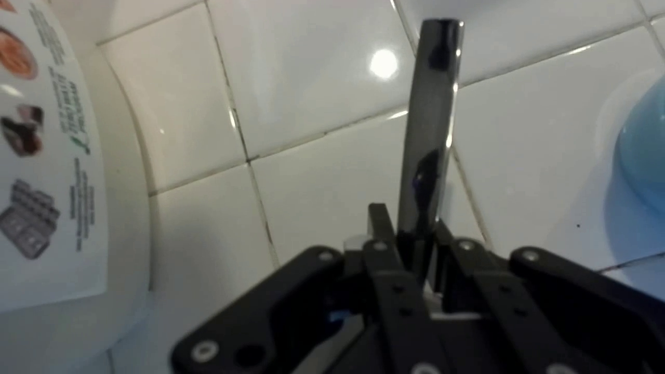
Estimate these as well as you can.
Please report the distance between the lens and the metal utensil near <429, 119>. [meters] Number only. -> 0.127
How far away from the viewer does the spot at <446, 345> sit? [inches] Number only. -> 3.3
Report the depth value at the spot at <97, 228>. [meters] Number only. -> 0.174
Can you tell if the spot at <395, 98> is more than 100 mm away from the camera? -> yep
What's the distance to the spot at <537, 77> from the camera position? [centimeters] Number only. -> 20.1
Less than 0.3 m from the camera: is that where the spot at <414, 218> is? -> yep
